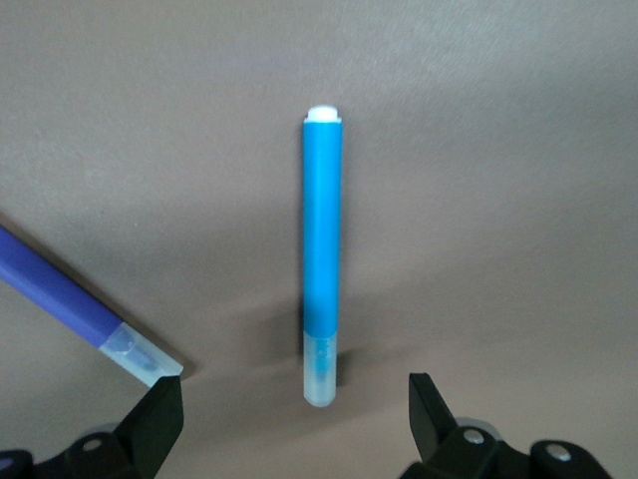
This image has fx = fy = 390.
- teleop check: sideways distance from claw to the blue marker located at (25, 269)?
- 11.2 cm left, roughly.
